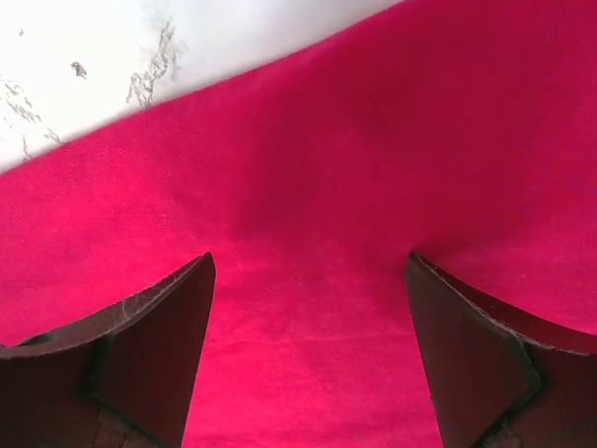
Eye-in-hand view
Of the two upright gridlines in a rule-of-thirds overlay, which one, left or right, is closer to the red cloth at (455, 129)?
right
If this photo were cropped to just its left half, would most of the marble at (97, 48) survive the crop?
yes
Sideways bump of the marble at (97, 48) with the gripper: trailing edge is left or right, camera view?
right
